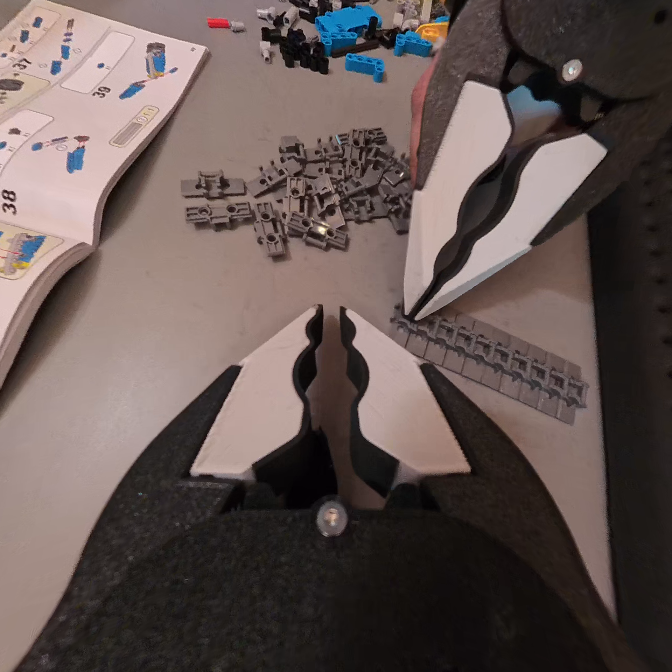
### How far do you reckon the open illustrated building-instruction booklet at (72, 127) is from the plain grey counter at (152, 327)? No need to be exact.
approx. 13 centimetres

### Less than 7.3 centimetres between the lens and the plain grey counter at (152, 327)?
no

### Pick the nearer of the surface at (577, 53) and the open instruction booklet at (91, 109).
the surface at (577, 53)

### What's farther from the viewpoint: the surface at (416, 255) or the open illustrated building-instruction booklet at (72, 127)?
the open illustrated building-instruction booklet at (72, 127)

### Could you work out the distance between the surface at (366, 351) and the open instruction booklet at (91, 109)? No need to be exact.
approx. 24 centimetres

### Can you tell how far the surface at (404, 406) is from the camera? No need to be exact.
approx. 8 centimetres

### I need to know which of the surface at (568, 47) and the surface at (650, 629) is farther from the camera.
the surface at (650, 629)

### What's the distance to the surface at (619, 580) from the camera position? No need to be exact.
approx. 14 centimetres

